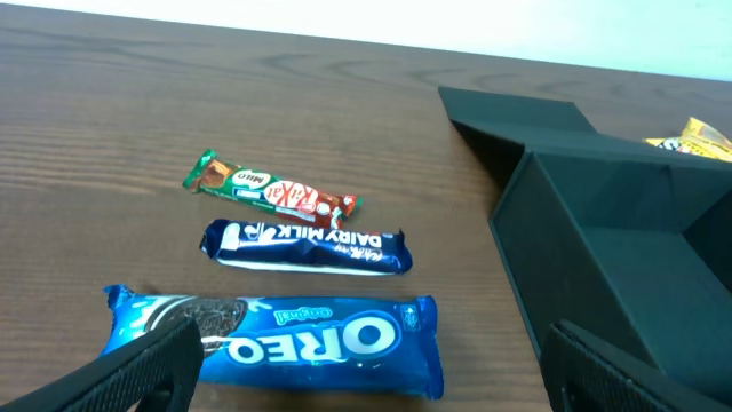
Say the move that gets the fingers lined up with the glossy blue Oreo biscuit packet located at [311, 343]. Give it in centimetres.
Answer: Left: 2.8 cm, down: 7.1 cm.
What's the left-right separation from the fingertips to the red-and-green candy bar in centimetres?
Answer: Left: 6.3 cm.
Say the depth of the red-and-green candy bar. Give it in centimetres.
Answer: 28.3 cm.
